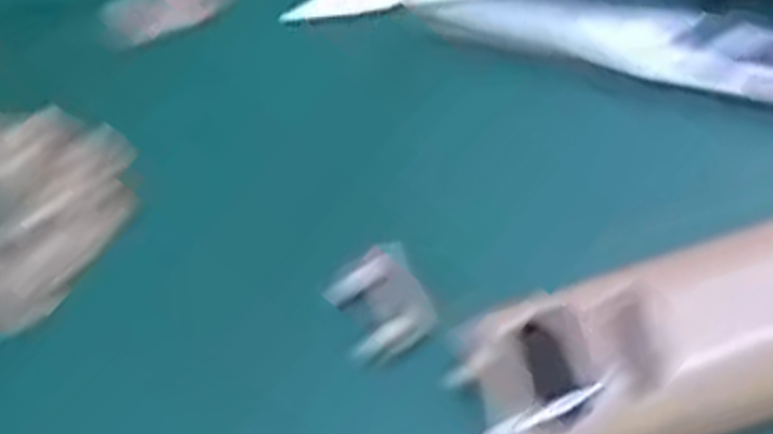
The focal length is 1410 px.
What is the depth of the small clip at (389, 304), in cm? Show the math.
Edge pixels: (352, 262), (409, 353)
Physical size ≈ 1.9 cm
Size in pixels = √((409 - 352)² + (353 - 262)²) = 107 px
Distance = focal length · physical size / size in pixels = 1410 · 1.9 / 107 = 25.0 cm
